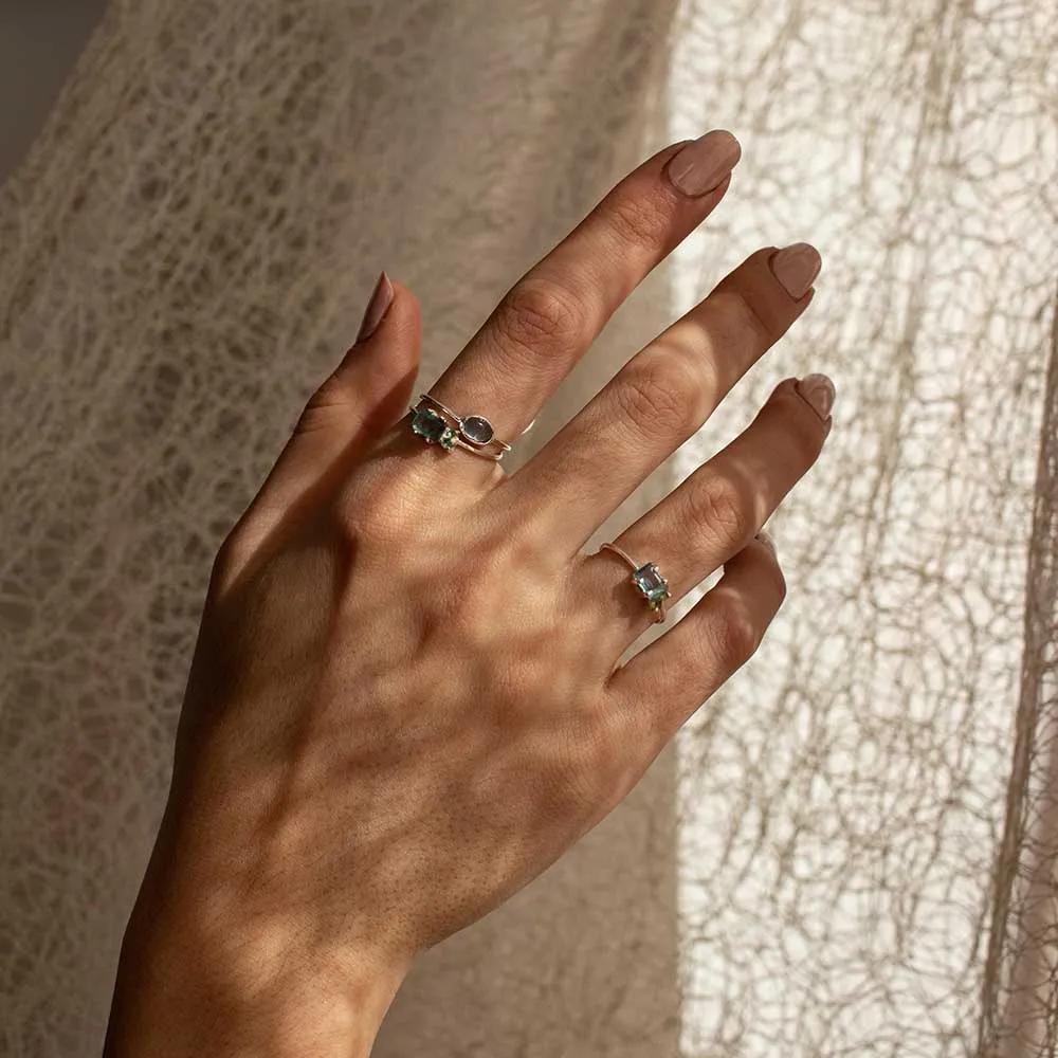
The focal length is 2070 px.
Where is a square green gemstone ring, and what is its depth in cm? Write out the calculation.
Position in the image: (645, 582)
Endpoints: (615, 544), (664, 618)
Size in pixels = √((664 - 615)² + (618 - 544)²) = 89 px
Physical size ≈ 1.6 cm
Depth = focal length × physical size / size in pixels = 2070 × 1.6 / 89 = 37.2 cm
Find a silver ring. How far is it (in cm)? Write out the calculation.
Position in the image: (457, 430)
Endpoints: (411, 409), (510, 450)
Size in pixels = √((510 - 411)² + (450 - 409)²) = 107 px
Physical size ≈ 1.9 cm
Depth = focal length × physical size / size in pixels = 2070 × 1.9 / 107 = 36.8 cm
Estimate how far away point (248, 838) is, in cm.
37.0
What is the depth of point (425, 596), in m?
0.372
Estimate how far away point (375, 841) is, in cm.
36.6
